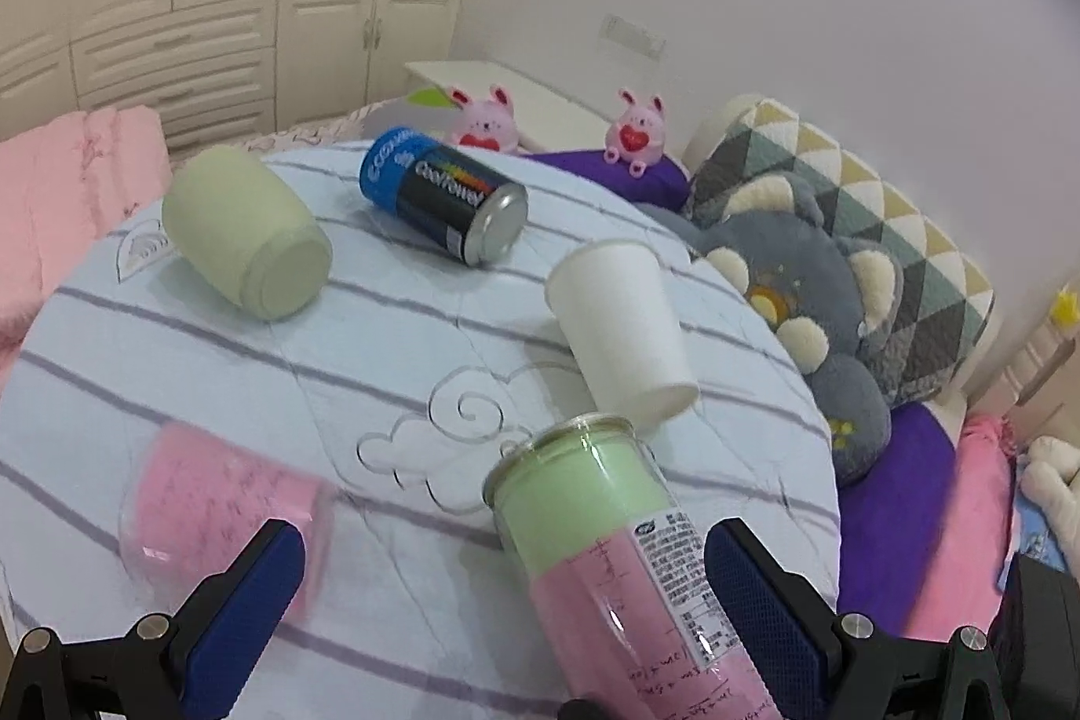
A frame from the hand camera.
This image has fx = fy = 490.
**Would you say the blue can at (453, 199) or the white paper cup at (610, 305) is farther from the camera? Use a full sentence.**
Of the blue can at (453, 199) and the white paper cup at (610, 305), the one sitting further away is the blue can.

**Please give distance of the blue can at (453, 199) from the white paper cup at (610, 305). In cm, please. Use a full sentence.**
The distance from the blue can at (453, 199) to the white paper cup at (610, 305) is 12.3 centimeters.

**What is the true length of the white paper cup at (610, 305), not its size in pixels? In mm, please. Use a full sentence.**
At full length, the white paper cup at (610, 305) measures close to 100 millimeters.

